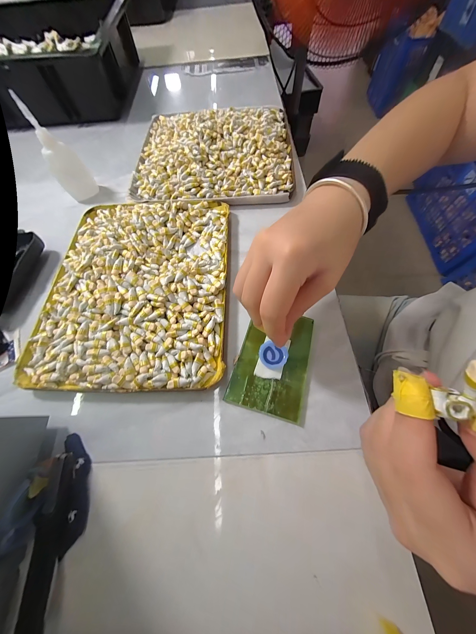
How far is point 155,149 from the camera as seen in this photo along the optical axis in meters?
0.337

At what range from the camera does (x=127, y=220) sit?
263mm

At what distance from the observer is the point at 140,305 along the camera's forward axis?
0.693 feet

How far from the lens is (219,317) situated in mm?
217

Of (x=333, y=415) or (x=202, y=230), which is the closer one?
(x=333, y=415)

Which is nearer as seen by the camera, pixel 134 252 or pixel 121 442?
pixel 121 442

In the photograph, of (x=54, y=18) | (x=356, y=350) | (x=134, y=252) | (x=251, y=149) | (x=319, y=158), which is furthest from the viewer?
(x=319, y=158)

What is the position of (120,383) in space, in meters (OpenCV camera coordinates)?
(-0.108, 0.061, 0.194)

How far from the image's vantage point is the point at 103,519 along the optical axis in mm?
164

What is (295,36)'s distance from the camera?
1.710ft

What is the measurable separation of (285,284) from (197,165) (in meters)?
0.265

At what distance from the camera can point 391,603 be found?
139 mm

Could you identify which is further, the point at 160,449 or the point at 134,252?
the point at 134,252

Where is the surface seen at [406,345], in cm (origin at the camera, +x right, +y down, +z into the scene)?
(24.8, 4.2, 31.0)

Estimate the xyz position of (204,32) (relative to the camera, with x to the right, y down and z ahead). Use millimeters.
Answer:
(-102, -861, 635)

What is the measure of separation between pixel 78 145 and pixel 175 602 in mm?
599

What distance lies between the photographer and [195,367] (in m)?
0.194

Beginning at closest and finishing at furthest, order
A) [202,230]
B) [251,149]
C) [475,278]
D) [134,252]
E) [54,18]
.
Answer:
[134,252], [202,230], [251,149], [54,18], [475,278]

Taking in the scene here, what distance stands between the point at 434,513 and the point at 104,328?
0.258 meters

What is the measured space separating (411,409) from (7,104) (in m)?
0.687

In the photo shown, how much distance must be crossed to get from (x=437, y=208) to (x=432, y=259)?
0.789ft

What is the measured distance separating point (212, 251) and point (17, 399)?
252 mm

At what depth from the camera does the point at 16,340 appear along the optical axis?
0.230 metres
